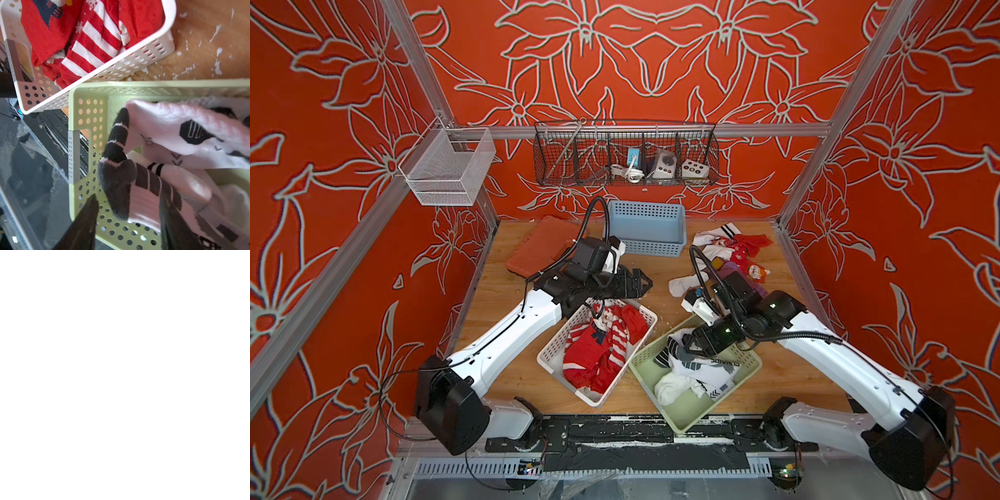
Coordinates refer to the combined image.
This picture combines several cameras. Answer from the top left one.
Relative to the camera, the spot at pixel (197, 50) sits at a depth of 0.196 metres.
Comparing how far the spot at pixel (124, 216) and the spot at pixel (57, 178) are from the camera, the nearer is the spot at pixel (124, 216).
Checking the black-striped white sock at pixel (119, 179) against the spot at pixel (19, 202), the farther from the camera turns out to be the spot at pixel (19, 202).
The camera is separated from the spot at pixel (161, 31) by 0.137 metres.
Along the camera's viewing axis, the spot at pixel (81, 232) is 0.067 metres out.
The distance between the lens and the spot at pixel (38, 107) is 0.247 metres.
